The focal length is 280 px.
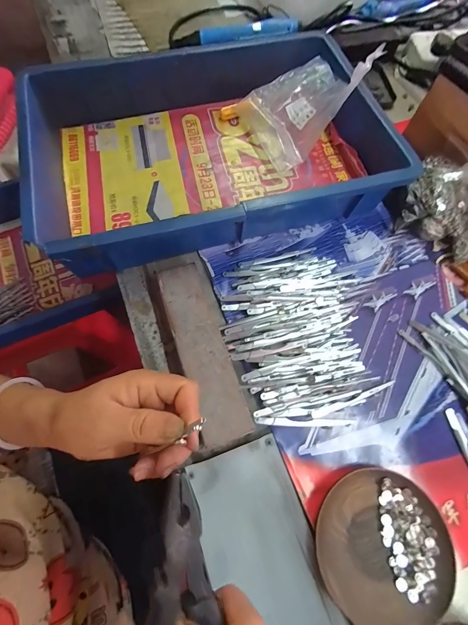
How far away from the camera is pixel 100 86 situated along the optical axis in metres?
0.374

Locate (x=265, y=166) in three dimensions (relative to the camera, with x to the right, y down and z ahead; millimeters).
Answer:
(45, -210, 401)

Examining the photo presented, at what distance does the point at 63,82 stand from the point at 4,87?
654 mm

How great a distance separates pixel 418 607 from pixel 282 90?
1.958 ft

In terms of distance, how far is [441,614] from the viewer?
232mm

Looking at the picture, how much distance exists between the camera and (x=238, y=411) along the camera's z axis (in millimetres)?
261

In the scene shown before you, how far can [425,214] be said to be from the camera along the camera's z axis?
1.195ft

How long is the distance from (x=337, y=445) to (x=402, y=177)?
11.69 inches

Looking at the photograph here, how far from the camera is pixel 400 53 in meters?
0.513

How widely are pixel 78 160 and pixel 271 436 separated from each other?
43.5cm

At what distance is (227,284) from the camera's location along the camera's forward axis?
0.337 m

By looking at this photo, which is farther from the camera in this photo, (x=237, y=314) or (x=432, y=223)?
(x=432, y=223)

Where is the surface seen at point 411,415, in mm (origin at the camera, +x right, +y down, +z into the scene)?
(185, 108, 298)

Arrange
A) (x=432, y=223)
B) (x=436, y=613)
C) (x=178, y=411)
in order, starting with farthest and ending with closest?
(x=432, y=223) > (x=436, y=613) > (x=178, y=411)

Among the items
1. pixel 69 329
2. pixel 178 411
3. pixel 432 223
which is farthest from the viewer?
pixel 69 329

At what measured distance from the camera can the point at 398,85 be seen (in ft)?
1.596

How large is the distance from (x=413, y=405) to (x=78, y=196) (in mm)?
475

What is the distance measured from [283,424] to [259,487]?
0.059 meters

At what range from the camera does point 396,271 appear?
36.0 centimetres

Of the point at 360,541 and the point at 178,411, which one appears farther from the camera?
the point at 360,541

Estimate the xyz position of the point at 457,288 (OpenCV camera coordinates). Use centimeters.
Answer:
(28.0, -3.0, 35.6)

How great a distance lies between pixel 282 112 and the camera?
41.6 centimetres
